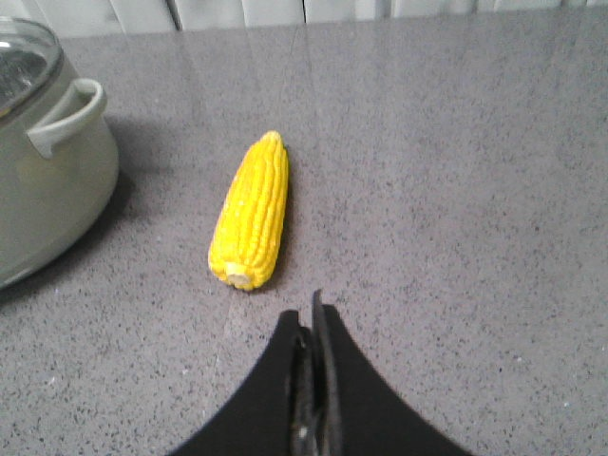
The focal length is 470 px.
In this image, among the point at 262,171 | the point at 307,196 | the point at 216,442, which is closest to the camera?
the point at 216,442

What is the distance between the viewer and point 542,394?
28.7cm

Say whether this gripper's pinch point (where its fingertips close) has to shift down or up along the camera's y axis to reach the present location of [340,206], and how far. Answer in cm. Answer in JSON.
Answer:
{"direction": "up", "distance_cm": 4.1}

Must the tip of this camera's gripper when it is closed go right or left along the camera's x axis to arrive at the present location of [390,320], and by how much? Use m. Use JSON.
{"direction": "right", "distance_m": 0.061}

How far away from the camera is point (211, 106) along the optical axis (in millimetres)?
558

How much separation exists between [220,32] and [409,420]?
71.1 centimetres

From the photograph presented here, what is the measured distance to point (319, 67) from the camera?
23.43 inches

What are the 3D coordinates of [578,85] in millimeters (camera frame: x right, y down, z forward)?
(299, -141, 509)

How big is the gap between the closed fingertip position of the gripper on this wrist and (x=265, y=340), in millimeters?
225

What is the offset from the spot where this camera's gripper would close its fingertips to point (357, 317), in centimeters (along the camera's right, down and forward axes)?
(3.8, 4.1, 22.1)

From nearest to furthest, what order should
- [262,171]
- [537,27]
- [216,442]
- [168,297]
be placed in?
[216,442] → [168,297] → [262,171] → [537,27]

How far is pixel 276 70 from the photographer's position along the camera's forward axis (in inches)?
23.71

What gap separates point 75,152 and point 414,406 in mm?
308

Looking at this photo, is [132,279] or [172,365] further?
[132,279]

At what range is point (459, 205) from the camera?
15.91 inches

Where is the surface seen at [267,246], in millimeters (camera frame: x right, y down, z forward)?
(-25, 22, 345)

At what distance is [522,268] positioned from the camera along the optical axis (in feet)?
1.156

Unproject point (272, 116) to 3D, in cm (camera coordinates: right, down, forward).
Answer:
(-3.3, -11.4, 53.0)

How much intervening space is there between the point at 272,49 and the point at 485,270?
1.423 ft

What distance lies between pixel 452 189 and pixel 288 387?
0.371 metres

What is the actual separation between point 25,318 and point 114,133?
24.4 cm

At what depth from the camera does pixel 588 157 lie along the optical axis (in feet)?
1.409

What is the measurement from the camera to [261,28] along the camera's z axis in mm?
697

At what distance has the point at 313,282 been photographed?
0.363 m

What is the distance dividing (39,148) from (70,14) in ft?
1.589

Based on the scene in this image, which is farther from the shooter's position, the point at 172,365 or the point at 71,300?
the point at 71,300

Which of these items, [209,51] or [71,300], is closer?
[71,300]
